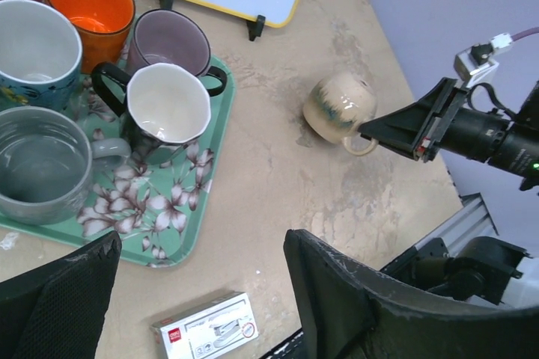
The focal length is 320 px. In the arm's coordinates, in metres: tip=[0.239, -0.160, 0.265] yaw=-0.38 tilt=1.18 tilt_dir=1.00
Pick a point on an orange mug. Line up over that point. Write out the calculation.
Orange mug: at (101, 18)
Spot straight below the gripper: (123, 265)
Gap right in the picture ≈ -0.062 m
Gap up in the picture ≈ 0.294 m
Picture right, in the arm's axes = (cos(yaw), sin(yaw)) = (cos(-0.38), sin(-0.38)) = (0.929, -0.371)
Picture up, in the arm's axes = (-sin(yaw), cos(yaw)) = (0.371, 0.929)
Move = gap right × picture right + gap up × picture up = -0.062 × (0.929, -0.371) + 0.294 × (0.371, 0.929) = (0.051, 0.296) m
New position = tip + move = (0.239, -0.160) + (0.051, 0.296) = (0.290, 0.136) m
Distance to move = √(0.051² + 0.296²) = 0.300 m
Lined up already (within 0.02 m)? 0.300 ≥ 0.02, so no
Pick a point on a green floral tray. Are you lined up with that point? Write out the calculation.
Green floral tray: at (145, 203)
Spot straight below the gripper: (123, 265)
Gap right in the picture ≈ 0.017 m
Gap up in the picture ≈ 0.073 m
Picture right, in the arm's axes = (cos(yaw), sin(yaw)) = (cos(-0.38), sin(-0.38)) = (0.929, -0.371)
Picture up, in the arm's axes = (-sin(yaw), cos(yaw)) = (0.371, 0.929)
Move = gap right × picture right + gap up × picture up = 0.017 × (0.929, -0.371) + 0.073 × (0.371, 0.929) = (0.043, 0.062) m
New position = tip + move = (0.239, -0.160) + (0.043, 0.062) = (0.282, -0.098) m
Distance to move = √(0.043² + 0.062²) = 0.075 m
Lined up (within 0.02 m)? 0.075 ≥ 0.02, so no
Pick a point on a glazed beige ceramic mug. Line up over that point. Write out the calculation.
Glazed beige ceramic mug: at (339, 106)
Spot straight below the gripper: (123, 265)
Gap right in the picture ≈ 0.263 m
Gap up in the picture ≈ 0.223 m
Picture right, in the arm's axes = (cos(yaw), sin(yaw)) = (cos(-0.38), sin(-0.38)) = (0.929, -0.371)
Picture up, in the arm's axes = (-sin(yaw), cos(yaw)) = (0.371, 0.929)
Move = gap right × picture right + gap up × picture up = 0.263 × (0.929, -0.371) + 0.223 × (0.371, 0.929) = (0.327, 0.110) m
New position = tip + move = (0.239, -0.160) + (0.327, 0.110) = (0.566, -0.050) m
Distance to move = √(0.327² + 0.110²) = 0.345 m
Lined up already (within 0.02 m)? 0.345 ≥ 0.02, so no
